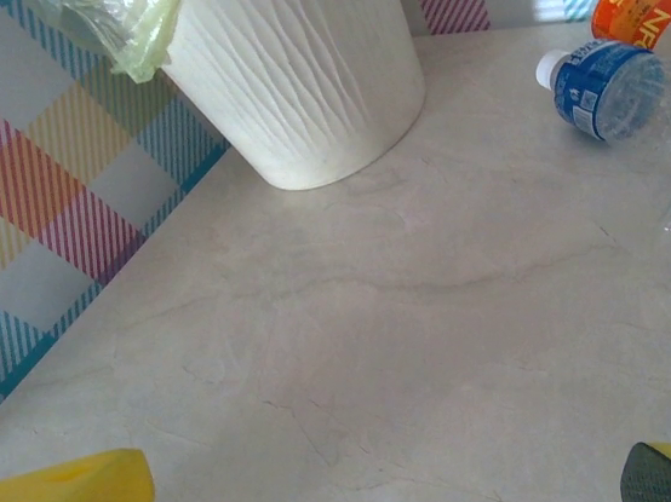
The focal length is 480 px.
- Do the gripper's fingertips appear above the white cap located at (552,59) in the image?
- No
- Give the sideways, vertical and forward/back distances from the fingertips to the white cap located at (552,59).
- Right: 13.8 centimeters, up: 7.2 centimeters, forward: 36.1 centimeters
